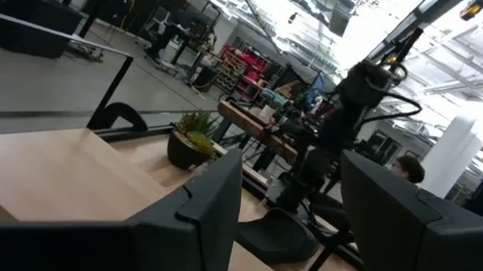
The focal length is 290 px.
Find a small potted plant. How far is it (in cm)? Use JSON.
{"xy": [189, 147], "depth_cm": 62.7}
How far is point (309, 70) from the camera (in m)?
4.844
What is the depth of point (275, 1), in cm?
476.0
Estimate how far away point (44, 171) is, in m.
0.322
